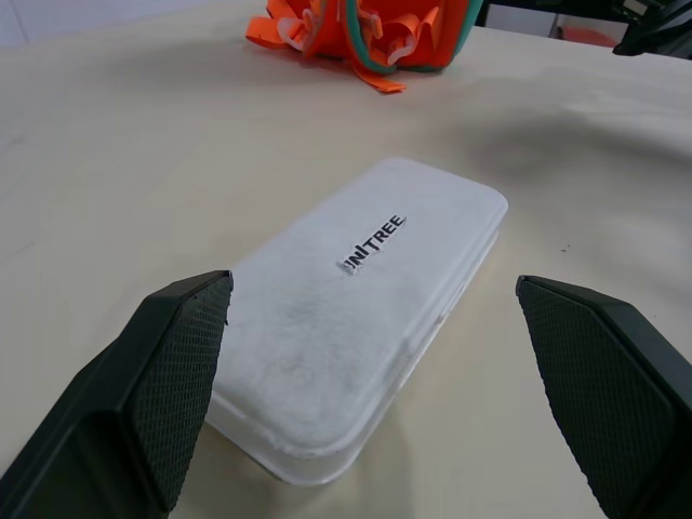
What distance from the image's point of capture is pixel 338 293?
154 millimetres

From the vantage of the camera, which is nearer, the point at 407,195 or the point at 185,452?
the point at 185,452

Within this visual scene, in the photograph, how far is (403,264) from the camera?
17.1cm

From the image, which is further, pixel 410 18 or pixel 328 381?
pixel 410 18

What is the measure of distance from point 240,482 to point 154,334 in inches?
3.13

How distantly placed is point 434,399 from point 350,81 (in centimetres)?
35.3

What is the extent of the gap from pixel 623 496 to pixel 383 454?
0.259 feet

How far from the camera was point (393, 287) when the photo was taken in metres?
0.160

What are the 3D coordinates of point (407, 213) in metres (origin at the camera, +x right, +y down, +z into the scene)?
(0.029, -0.022, 0.200)

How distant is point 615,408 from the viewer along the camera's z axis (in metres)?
0.067

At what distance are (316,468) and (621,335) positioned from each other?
88mm

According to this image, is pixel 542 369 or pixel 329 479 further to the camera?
pixel 329 479

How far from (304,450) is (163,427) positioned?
0.191 feet

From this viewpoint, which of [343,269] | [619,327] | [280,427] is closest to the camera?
[619,327]

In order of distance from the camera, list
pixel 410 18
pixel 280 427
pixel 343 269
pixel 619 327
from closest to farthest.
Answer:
pixel 619 327, pixel 280 427, pixel 343 269, pixel 410 18

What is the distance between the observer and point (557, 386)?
0.085 m

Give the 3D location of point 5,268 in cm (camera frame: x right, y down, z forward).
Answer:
(-15.7, 0.4, 19.5)

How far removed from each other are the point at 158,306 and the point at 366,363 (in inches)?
2.95

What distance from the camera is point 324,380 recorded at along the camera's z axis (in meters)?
0.127

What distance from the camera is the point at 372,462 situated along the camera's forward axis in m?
0.131

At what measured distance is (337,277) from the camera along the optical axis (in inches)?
6.34

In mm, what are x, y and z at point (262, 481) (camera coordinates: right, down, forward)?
(-25, 66, 126)

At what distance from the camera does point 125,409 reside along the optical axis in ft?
0.186
